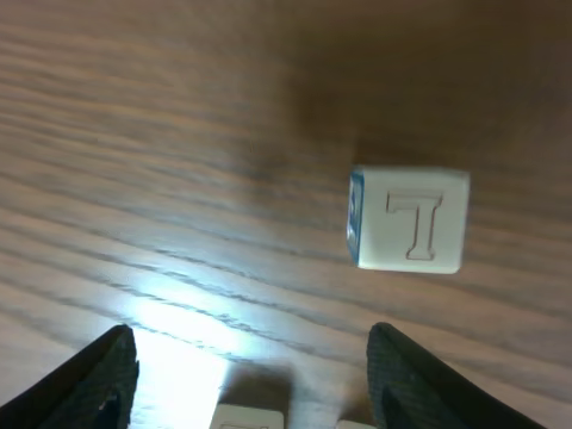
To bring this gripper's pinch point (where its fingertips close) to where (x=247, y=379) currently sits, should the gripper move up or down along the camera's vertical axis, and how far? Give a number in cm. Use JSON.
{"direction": "down", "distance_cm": 3.6}

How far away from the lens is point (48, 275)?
0.16 metres

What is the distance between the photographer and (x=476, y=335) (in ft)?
0.52

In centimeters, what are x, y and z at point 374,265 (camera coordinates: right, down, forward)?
(2.7, 1.6, 12.4)

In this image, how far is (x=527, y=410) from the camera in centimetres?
16.4

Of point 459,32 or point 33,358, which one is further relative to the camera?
point 33,358

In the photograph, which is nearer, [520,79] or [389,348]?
[389,348]

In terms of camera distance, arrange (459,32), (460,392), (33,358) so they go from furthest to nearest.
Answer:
(33,358) → (459,32) → (460,392)

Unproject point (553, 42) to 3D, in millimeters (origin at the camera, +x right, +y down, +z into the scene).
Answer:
(91, -59, 141)

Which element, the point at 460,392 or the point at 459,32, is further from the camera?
the point at 459,32

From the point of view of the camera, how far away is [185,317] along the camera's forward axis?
160mm

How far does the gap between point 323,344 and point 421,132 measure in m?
0.09

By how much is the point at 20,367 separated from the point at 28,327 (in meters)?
0.02

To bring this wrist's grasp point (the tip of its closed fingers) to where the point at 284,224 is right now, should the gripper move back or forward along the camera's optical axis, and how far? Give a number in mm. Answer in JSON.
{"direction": "forward", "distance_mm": 58}

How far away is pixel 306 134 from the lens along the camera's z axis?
14.7 cm

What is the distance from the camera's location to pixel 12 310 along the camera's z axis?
0.16m

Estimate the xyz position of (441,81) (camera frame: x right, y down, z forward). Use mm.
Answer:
(55, -47, 143)

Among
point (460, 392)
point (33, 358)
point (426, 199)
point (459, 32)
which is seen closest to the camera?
point (460, 392)

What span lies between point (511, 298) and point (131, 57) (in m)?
0.17

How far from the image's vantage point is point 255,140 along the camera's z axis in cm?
14.7

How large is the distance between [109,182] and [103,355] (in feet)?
0.30

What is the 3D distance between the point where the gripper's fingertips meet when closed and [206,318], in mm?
70

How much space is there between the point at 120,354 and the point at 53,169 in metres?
0.10

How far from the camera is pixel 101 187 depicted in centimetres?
15.0

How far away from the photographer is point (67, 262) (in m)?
0.16

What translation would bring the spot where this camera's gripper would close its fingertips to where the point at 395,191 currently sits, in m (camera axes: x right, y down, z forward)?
(0.042, -0.041, 0.025)
